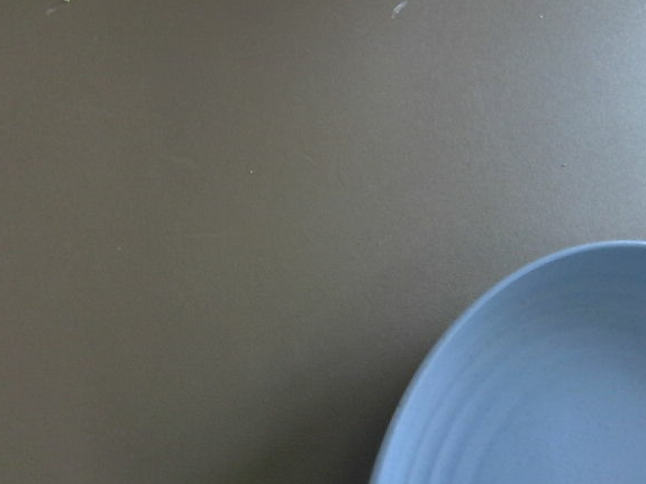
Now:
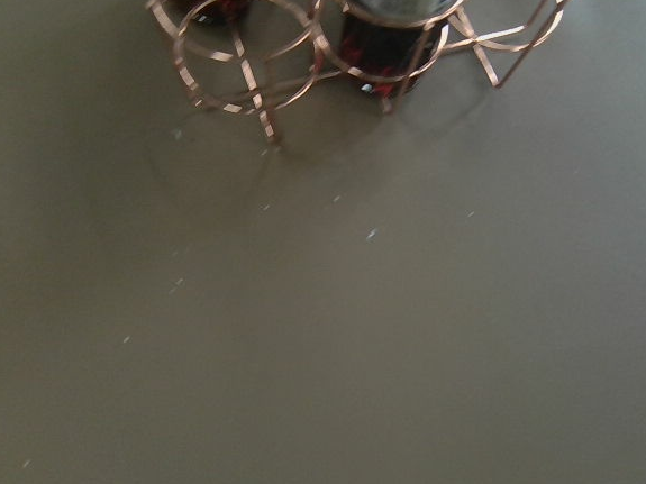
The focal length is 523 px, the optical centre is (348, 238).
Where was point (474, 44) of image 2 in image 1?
out of view
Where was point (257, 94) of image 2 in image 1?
out of view
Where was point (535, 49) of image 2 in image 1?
out of view
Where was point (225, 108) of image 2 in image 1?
out of view
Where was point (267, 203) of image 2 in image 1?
out of view
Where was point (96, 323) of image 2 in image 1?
out of view
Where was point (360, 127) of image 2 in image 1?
out of view
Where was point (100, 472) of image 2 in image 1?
out of view
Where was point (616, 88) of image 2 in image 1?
out of view
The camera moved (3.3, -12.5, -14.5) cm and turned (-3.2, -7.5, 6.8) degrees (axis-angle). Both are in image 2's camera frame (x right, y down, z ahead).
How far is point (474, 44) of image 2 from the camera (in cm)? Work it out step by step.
In image 1: out of view, so can't triangulate
Depth by eye ≈ 41.5 cm
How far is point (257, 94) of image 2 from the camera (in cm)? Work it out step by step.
In image 1: out of view, so can't triangulate
Depth by eye ≈ 38.3 cm
